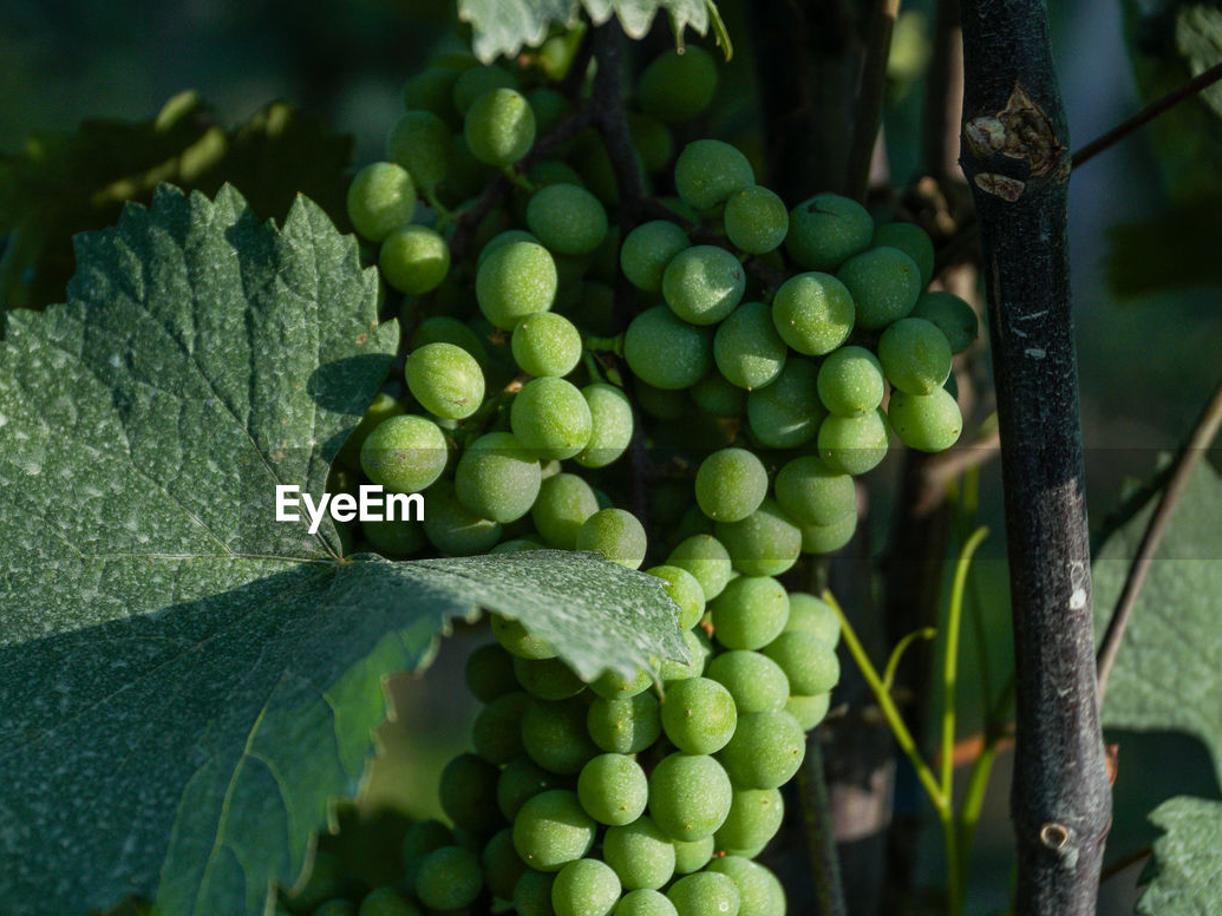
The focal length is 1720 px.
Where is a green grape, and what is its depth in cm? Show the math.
Pixel: (762, 542)
Edge pixels: (719, 540), (801, 543)
Span in pixels = sqrt((801 - 719)**2 + (543 - 540)**2) = 82 px
Actual span ~ 1.2 cm
Depth = focal length * actual span / span in pixels = 1720 * 1.2 / 82 = 25.2 cm
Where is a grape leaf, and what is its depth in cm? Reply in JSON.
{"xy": [132, 596], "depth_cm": 24.9}
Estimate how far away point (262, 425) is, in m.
0.258
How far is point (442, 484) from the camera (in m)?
0.257
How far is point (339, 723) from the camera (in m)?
0.215
